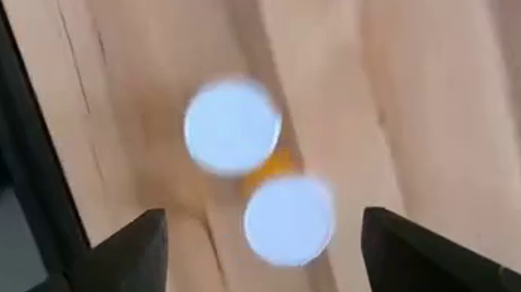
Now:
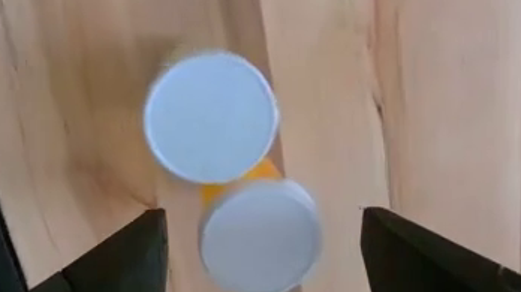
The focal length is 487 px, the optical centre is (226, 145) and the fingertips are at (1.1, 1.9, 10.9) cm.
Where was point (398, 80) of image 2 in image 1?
[394, 97]
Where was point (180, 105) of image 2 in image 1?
[209, 118]
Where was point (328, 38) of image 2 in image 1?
[329, 69]
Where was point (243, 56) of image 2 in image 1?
[256, 81]
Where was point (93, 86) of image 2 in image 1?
[149, 125]
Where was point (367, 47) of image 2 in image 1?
[363, 73]
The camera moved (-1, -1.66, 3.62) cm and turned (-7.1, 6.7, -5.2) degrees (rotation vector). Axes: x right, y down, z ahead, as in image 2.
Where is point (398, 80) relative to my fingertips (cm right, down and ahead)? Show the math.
In image 1: (394, 97)
Lens distortion: small
Corrected for the turn = (394, 97) rotated by (7.1, -6.7, 5.2) degrees = (341, 50)
Shift in x = 341 - 398 = -57 px
Pixels from centre = 341 - 226 = 115 px
Depth = (focal length · move right - pixels from centre · move ahead) / shift = (487 · (-1) - 115 · 3.62) / (-57) = (-487 - 416.3) / (-57) = -903.3 / (-57) = 15.8 cm
Right of the camera = (x - centre x) · depth / focal length = (398 - 226) · 15.8 / 487 = 5.6 cm
Down from the camera = (y - centre y) · depth / focal length = (80 - 145) · 15.8 / 487 = -2.1 cm
Offset = (right, down, depth) - fingertips = (5.6, -2.1, 15.8) - (1.1, 1.9, 10.9) = (4.5, -4.0, 4.9) cm
Between the fingers? no
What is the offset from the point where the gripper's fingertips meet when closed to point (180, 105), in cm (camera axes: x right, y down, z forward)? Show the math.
In image 1: (209, 118)
Lens distortion: small
Corrected for the turn = (209, 118) rotated by (7.1, -6.7, 5.2) degrees = (156, 52)
Shift in y = 52 - 105 = -53 px
Pixels from centre = 52 - 145 = -93 px
Depth = (focal length · move down - pixels from centre · move ahead) / shift = (487 · (-1.66) - (-93) · 3.62) / (-53) = (-808.42 - (-336.66)) / (-53) = -471.76 / (-53) = 8.9 cm
Right of the camera = (x - centre x) · depth / focal length = (180 - 226) · 8.9 / 487 = -0.8 cm
Down from the camera = (y - centre y) · depth / focal length = (105 - 145) · 8.9 / 487 = -0.7 cm
Offset = (right, down, depth) - fingertips = (-0.8, -0.7, 8.9) - (1.1, 1.9, 10.9) = (-1.9, -2.6, -2.0) cm
Between the fingers? no
